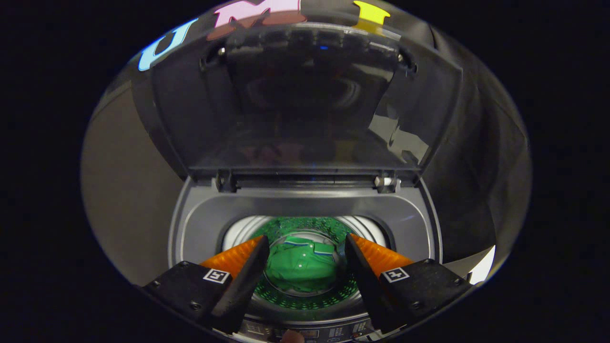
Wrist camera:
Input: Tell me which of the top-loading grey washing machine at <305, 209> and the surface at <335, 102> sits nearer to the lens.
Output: It's the surface at <335, 102>.
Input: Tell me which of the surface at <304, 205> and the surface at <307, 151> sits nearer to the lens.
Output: It's the surface at <307, 151>.
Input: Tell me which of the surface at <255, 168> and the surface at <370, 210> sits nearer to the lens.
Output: It's the surface at <255, 168>.
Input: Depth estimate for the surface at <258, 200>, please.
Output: Close to 0.196 meters.
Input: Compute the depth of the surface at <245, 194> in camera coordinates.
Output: I'd say 0.190 meters.
